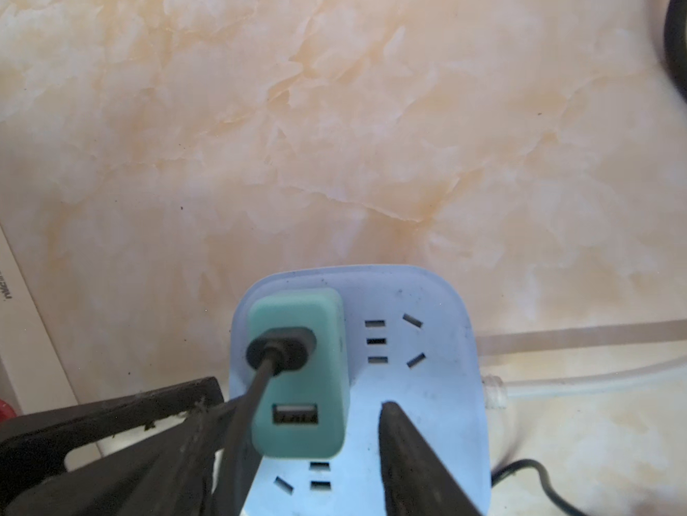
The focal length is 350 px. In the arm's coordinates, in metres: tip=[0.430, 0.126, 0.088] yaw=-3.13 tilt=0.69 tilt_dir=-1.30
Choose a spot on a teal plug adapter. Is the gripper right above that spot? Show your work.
Teal plug adapter: pixel (321, 381)
Going straight down, the gripper lands at: (299, 426)
Offset right in the picture ≈ 0.006 m
Offset up in the picture ≈ 0.011 m
Picture right, in the arm's axes = (cos(yaw), sin(yaw)) = (cos(-3.13), sin(-3.13)) = (-1.000, -0.012)
Picture up, in the arm's axes = (-sin(yaw), cos(yaw)) = (0.012, -1.000)
Move = offset right · picture right + offset up · picture up = 0.006 · (-1.000, -0.012) + 0.011 · (0.012, -1.000) = (-0.006, -0.011) m
Goal = tip + move = (0.430, 0.126) + (-0.006, -0.011) = (0.424, 0.115) m
Distance to move = √((-0.006)² + (-0.011)²) = 0.013 m
Lined up (within 0.02 m)? 0.013 < 0.02, so yes
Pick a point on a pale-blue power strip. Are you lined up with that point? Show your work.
Pale-blue power strip: pixel (410, 338)
Going straight down, the gripper lands at: (299, 426)
Offset right in the picture ≈ 0.034 m
Offset up in the picture ≈ 0.019 m
Picture right, in the arm's axes = (cos(yaw), sin(yaw)) = (cos(-3.13), sin(-3.13)) = (-1.000, -0.012)
Picture up, in the arm's axes = (-sin(yaw), cos(yaw)) = (0.012, -1.000)
Move = offset right · picture right + offset up · picture up = 0.034 · (-1.000, -0.012) + 0.019 · (0.012, -1.000) = (-0.034, -0.019) m
Goal = tip + move = (0.430, 0.126) + (-0.034, -0.019) = (0.396, 0.107) m
Distance to move = √((-0.034)² + (-0.019)²) = 0.039 m
Lined up (within 0.02 m)? 0.039 ≥ 0.02, so no
